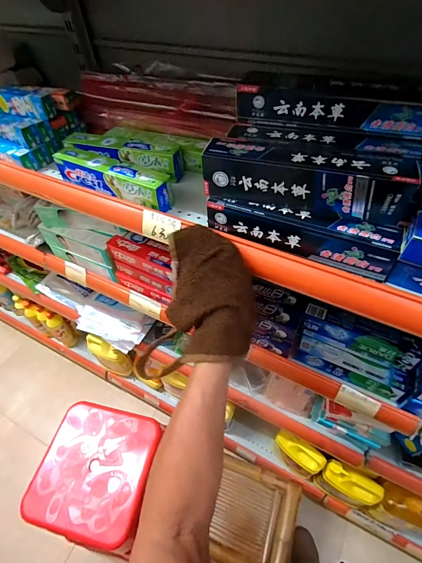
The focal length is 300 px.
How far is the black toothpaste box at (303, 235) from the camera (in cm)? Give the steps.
Endpoints: (207, 216), (396, 263)
Physical span ≈ 24.0 cm
Span in the image = √((396 - 207)² + (263 - 216)²) = 195 px
Distance from the camera = focal length × physical span / span in the image = 300 × 24.0 / 195 = 36.9 cm
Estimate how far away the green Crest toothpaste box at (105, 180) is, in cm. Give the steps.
Endpoints: (53, 160), (172, 195)
Physical span ≈ 19.8 cm
Span in the image = √((172 - 53)² + (195 - 160)²) = 124 px
Distance from the camera = focal length × physical span / span in the image = 300 × 19.8 / 124 = 47.9 cm
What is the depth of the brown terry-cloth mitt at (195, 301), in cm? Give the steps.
Endpoints: (200, 226), (160, 378)
Physical span ≈ 20.2 cm
Span in the image = √((200 - 160)² + (378 - 226)²) = 157 px
Distance from the camera = focal length × physical span / span in the image = 300 × 20.2 / 157 = 38.6 cm
